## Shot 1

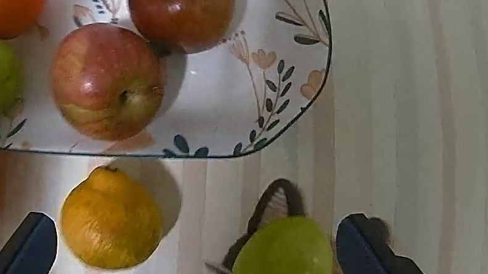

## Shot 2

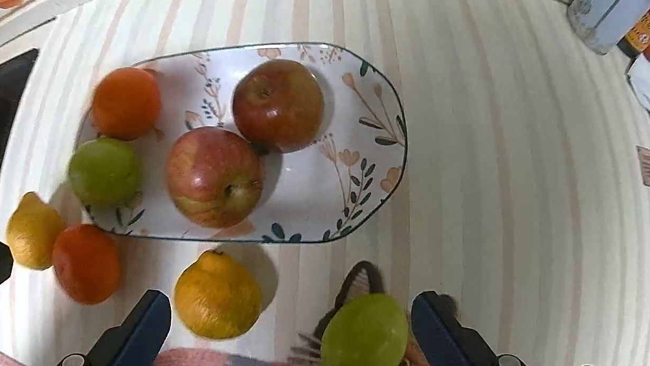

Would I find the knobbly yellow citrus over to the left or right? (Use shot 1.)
left
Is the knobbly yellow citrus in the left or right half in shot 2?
left
